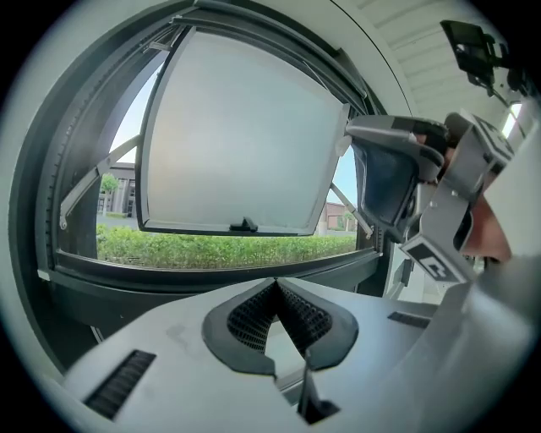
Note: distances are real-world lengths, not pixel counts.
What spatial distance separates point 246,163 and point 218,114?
200mm

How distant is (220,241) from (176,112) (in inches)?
39.37

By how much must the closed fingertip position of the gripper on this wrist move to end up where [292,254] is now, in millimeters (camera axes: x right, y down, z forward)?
(250, 440, 1445)

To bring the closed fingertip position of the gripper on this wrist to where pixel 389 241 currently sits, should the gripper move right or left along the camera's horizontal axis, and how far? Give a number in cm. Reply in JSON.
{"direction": "right", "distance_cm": 43.3}

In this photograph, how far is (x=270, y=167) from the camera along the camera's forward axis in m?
0.49

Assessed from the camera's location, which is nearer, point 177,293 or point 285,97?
point 177,293

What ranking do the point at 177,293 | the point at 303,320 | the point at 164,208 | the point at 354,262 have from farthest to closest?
the point at 164,208, the point at 354,262, the point at 177,293, the point at 303,320

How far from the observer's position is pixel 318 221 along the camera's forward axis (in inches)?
25.93

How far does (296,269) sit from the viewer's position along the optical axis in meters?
0.21

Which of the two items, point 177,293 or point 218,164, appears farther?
point 218,164

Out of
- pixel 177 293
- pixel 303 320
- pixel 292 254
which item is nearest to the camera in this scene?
pixel 303 320

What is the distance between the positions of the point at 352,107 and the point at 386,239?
649 mm

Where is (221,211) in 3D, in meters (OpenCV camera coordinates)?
(-0.195, -0.018, 0.465)

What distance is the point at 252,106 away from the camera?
0.38 meters

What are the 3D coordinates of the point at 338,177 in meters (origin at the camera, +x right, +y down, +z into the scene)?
(0.336, -0.197, 0.593)

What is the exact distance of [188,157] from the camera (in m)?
0.36

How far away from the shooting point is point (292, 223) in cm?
63.4

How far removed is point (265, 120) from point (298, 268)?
0.50m

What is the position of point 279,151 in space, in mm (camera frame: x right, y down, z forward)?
(28, -259, 483)

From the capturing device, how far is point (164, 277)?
12.6cm

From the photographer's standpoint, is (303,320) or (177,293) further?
(177,293)

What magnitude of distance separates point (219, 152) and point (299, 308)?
471 millimetres

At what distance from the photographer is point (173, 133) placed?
1.002 ft

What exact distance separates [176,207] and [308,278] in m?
0.47

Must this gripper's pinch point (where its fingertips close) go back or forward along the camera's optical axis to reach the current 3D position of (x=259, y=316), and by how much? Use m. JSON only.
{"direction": "back", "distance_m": 0.030}

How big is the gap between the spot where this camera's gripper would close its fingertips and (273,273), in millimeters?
93

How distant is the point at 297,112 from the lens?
450mm
